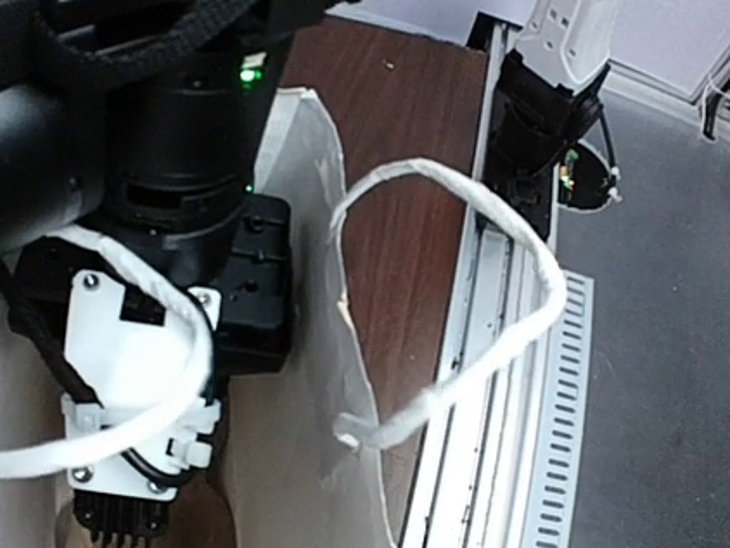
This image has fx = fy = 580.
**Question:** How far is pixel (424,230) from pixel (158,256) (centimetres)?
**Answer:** It's about 35.4 centimetres.

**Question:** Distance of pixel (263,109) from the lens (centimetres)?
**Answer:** Its depth is about 15.4 centimetres.

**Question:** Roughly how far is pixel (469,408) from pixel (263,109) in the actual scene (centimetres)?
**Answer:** I get 33.7 centimetres.

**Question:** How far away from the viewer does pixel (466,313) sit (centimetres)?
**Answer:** Somewhere near 47.7 centimetres.

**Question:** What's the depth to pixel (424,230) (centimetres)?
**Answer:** Approximately 50.9 centimetres.

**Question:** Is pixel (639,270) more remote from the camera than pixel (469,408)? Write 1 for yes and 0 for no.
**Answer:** 1

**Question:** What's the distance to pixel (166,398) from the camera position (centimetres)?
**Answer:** Estimated at 16.8 centimetres.

